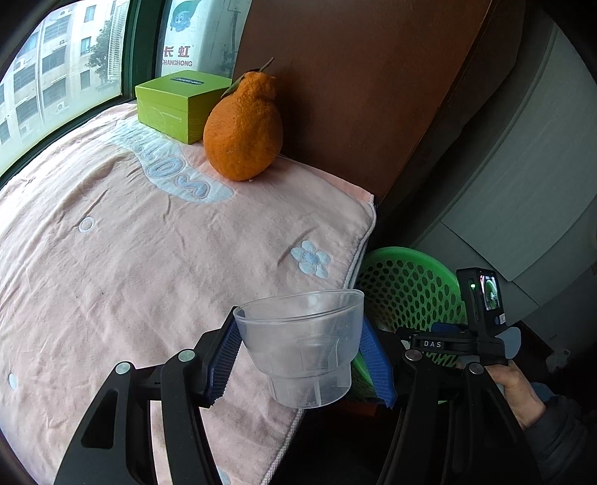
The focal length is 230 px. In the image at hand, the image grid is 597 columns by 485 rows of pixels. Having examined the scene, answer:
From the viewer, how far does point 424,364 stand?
70 mm

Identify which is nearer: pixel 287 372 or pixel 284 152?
pixel 287 372

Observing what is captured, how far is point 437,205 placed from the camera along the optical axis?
1.848ft

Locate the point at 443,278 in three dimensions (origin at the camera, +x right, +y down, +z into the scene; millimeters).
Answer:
(275, 47, 370)

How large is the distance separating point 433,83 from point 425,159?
37.6cm

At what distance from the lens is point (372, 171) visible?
0.310 m

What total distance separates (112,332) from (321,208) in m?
0.279

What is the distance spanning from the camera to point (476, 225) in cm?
47.7

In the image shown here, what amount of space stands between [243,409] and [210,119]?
0.310 meters

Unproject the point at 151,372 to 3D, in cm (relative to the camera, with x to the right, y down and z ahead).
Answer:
(-5.9, 4.8, 7.0)

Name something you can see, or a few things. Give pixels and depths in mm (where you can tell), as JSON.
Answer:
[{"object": "green box", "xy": [179, 103], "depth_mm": 266}, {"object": "pink towel", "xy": [149, 269], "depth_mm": 191}, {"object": "green perforated trash basket", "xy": [407, 287], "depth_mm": 430}, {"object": "clear plastic cup", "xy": [302, 345]}, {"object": "large orange citrus fruit", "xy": [243, 131], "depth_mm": 230}, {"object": "brown wooden panel", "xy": [355, 93], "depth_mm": 239}]

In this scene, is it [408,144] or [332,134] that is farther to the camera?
[332,134]

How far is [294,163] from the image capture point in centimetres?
32.2

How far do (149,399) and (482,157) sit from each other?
25.93 inches

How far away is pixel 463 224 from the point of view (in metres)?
0.498

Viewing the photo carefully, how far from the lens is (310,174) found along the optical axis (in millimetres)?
316

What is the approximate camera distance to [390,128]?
25.3 cm

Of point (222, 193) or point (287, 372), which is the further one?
point (222, 193)
